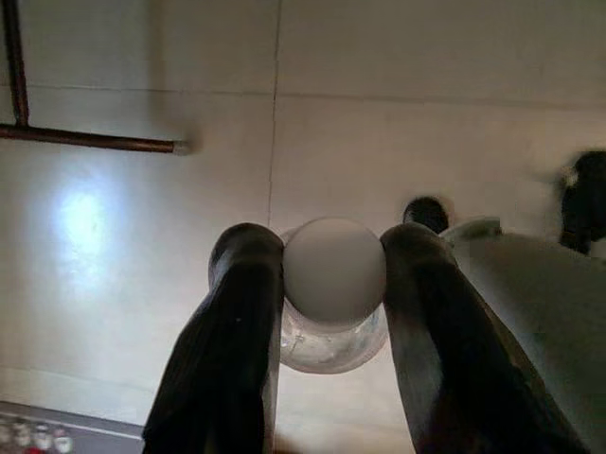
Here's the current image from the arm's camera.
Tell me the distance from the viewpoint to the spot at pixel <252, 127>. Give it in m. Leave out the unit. 0.663
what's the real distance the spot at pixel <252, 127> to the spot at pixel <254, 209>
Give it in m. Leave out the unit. 0.142
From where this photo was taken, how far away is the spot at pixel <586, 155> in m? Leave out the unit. 0.579
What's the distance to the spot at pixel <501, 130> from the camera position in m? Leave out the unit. 0.597
